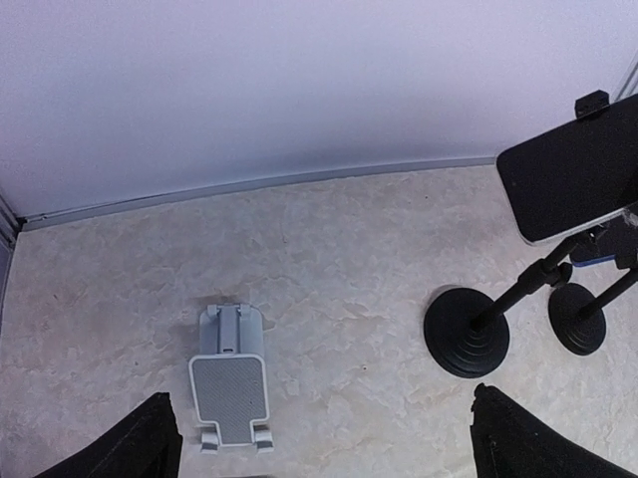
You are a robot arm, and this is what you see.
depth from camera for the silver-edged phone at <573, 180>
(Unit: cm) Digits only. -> 16.9
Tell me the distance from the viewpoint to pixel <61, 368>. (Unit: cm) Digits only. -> 29.5
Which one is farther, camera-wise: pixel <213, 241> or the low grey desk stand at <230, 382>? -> pixel <213, 241>
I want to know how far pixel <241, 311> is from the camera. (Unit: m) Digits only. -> 0.346
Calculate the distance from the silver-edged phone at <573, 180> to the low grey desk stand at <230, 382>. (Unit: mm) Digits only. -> 295
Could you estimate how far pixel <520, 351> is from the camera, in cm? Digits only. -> 37.6
